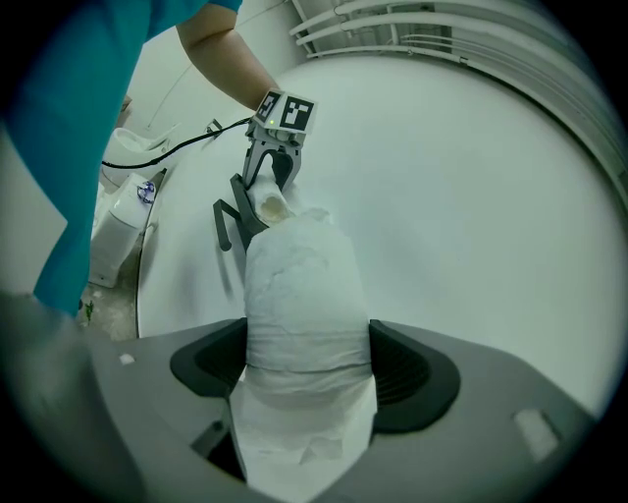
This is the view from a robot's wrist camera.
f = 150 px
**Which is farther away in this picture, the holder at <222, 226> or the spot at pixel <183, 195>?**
the spot at pixel <183, 195>

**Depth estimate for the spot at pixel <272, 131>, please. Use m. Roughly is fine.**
approximately 0.23 meters

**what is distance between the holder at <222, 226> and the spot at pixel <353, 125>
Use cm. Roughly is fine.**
approximately 43 centimeters

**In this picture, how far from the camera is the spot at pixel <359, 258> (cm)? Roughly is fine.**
approximately 23 centimeters

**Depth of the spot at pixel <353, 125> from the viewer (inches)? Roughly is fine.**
approximately 14 inches

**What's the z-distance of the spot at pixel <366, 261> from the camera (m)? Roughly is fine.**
approximately 0.22 meters

